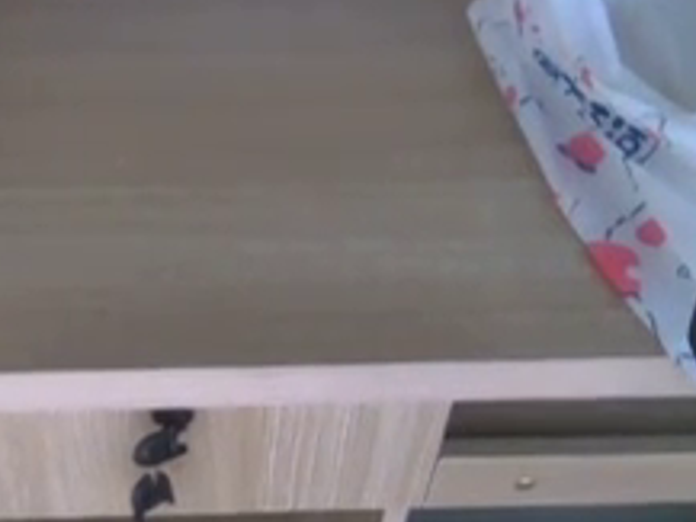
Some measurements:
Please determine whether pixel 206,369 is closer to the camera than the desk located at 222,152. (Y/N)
Y
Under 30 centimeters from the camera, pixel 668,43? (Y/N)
N
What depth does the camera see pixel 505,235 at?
The camera is 58.2 centimeters from pixel 505,235.
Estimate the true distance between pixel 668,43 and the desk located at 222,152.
About 29.3 centimeters.
